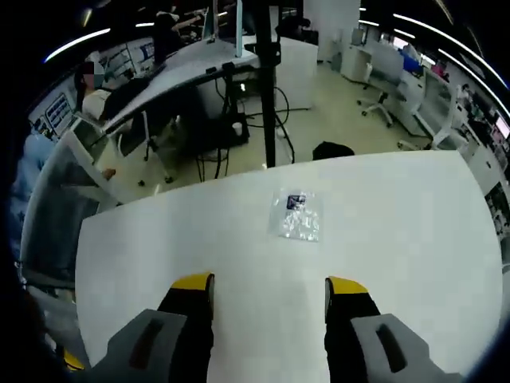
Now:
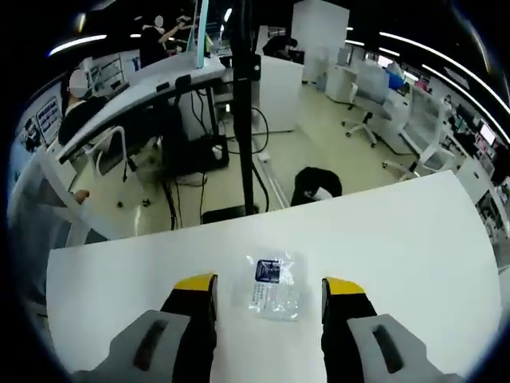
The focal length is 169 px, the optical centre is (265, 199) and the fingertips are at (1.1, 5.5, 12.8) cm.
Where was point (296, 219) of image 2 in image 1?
[311, 175]
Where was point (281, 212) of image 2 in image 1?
[297, 166]
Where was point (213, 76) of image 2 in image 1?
[248, 63]
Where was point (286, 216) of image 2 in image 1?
[302, 171]
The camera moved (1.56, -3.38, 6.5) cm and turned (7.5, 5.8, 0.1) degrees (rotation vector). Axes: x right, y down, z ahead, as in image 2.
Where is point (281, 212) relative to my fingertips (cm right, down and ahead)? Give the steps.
In image 1: (297, 166)
Lens distortion: too large to triangulate
Depth by eye: about 18.0 cm
Right of the camera = (x - centre x) * depth / focal length = (281 - 265) * 18.0 / 169 = 1.7 cm
Down from the camera = (y - centre y) * depth / focal length = (212 - 199) * 18.0 / 169 = 1.4 cm
Offset = (right, down, depth) - fingertips = (1.7, 1.4, 18.0) - (1.1, 5.5, 12.8) = (0.6, -4.1, 5.2) cm
Between the fingers? no
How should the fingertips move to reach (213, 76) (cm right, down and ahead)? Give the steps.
In image 1: (248, 63)
Lens distortion: too large to triangulate
Depth by eye: about 13.7 cm
Right of the camera: about -5.5 cm
Down from the camera: about -13.0 cm
Offset = (right, down, depth) - fingertips = (-5.5, -13.0, 13.7) - (1.1, 5.5, 12.8) = (-6.6, -18.5, 0.9) cm
Between the fingers? no
